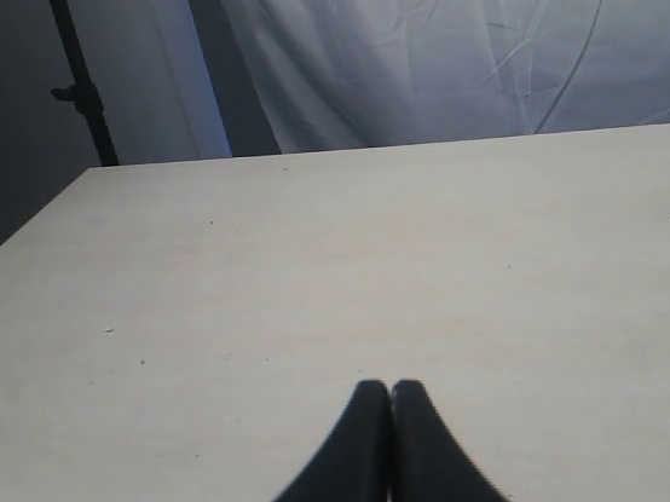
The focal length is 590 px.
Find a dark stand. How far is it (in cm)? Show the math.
Position in the image: (76, 79)
Opposite edges: (51, 93), (91, 80)
Size in pixels = sqrt((91 - 51)^2 + (93 - 80)^2) = 42 px
Physical size: about 5.3 cm
Depth = focal length * physical size / size in pixels = 590 * 5.3 / 42 = 74.5 cm
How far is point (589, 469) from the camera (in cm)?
30.4
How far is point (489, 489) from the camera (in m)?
0.08
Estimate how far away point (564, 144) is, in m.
0.63
